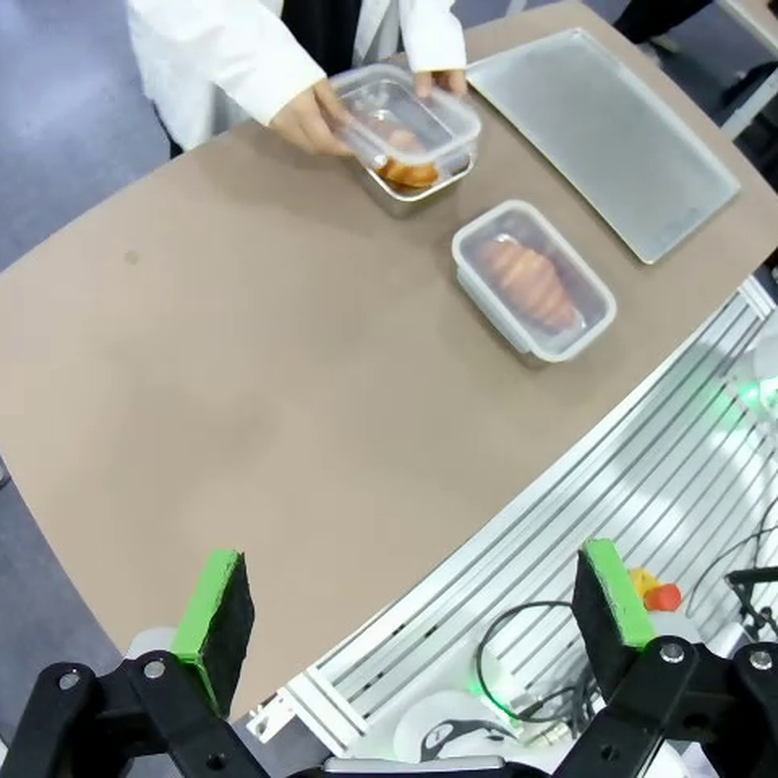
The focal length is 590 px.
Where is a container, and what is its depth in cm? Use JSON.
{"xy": [516, 227], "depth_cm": 70.4}
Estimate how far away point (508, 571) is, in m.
0.76
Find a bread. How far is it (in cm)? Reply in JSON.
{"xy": [527, 279], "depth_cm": 67.7}
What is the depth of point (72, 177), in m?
1.59
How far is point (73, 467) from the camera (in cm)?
56.5
